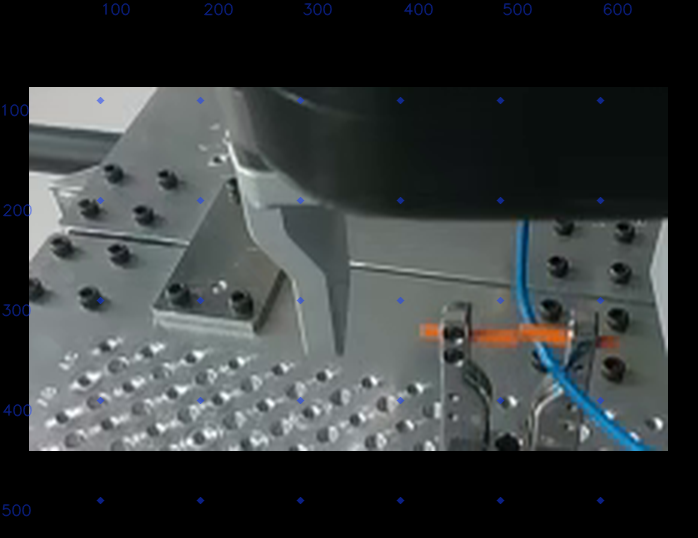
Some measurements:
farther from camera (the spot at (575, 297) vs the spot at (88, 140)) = spot at (88, 140)
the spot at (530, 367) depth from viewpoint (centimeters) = 39.2
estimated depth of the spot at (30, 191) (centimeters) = 172.2
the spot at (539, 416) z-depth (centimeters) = 20.5
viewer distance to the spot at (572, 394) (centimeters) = 19.5
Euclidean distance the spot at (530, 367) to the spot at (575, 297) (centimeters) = 4.8
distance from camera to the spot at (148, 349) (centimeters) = 42.2
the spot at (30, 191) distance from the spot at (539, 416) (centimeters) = 164.4
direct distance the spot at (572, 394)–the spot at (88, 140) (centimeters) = 46.1
